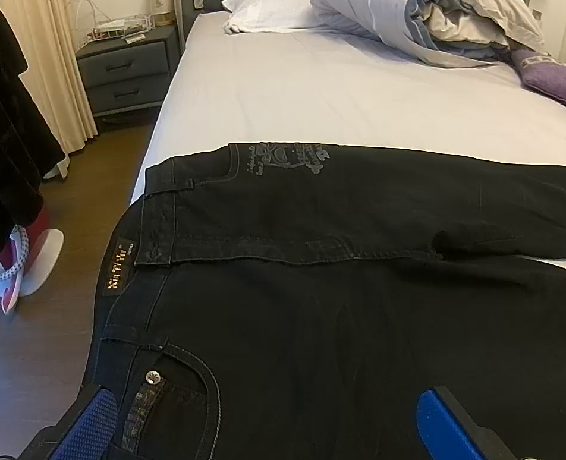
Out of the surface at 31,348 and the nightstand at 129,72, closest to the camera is the surface at 31,348.
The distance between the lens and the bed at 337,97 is 27.5in.
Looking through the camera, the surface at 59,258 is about 45.3in away.
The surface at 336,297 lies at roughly 12.7in from the camera.
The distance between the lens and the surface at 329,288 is 13.0in.
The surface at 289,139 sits 21.7in from the camera.
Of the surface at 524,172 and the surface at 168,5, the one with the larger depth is the surface at 168,5.
